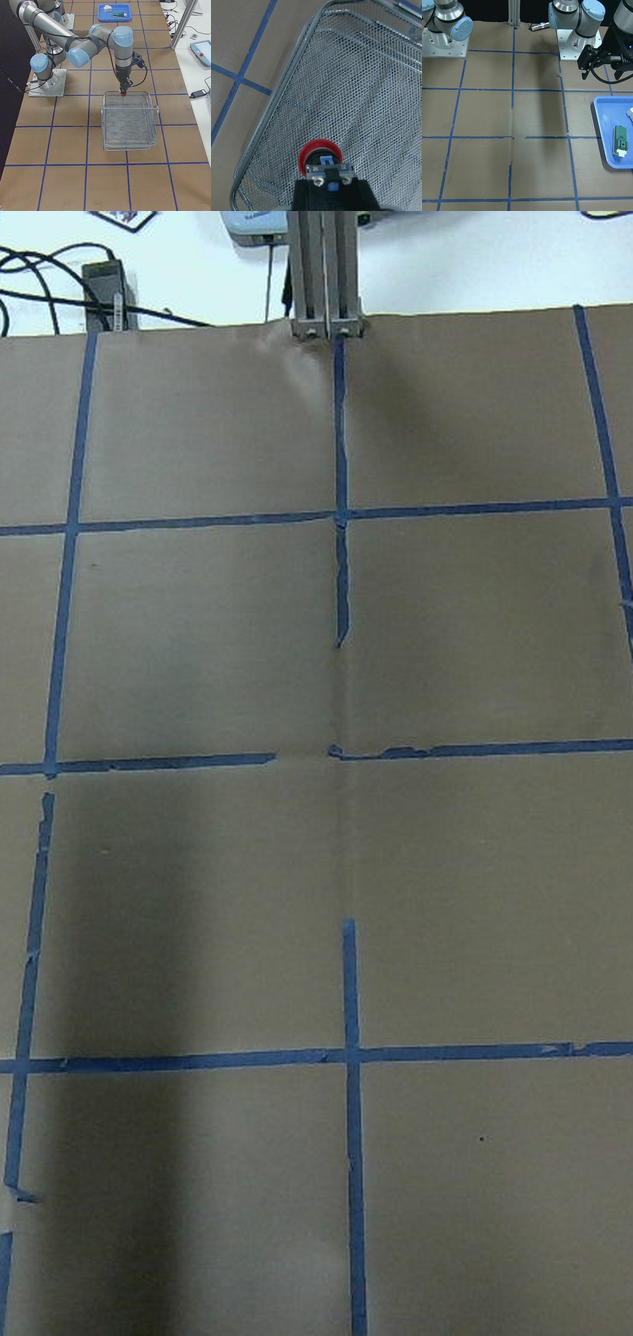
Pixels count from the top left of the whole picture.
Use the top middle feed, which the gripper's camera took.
camera depth of the spot at pixel (421, 128)	433 mm
viewer distance to the button at (318, 152)	202 mm
the spot at pixel (224, 188) compared to the spot at pixel (413, 13), nearer	the spot at pixel (413, 13)
3D dist the spot at pixel (224, 188) to the button at (318, 152)	284 mm
distance from camera to the spot at pixel (354, 56)	404 mm
the spot at pixel (318, 133) depth value	409 mm
estimated 3D distance, the spot at pixel (413, 13) to the spot at pixel (232, 79)	289 mm
measured depth of the spot at pixel (232, 79)	402 mm
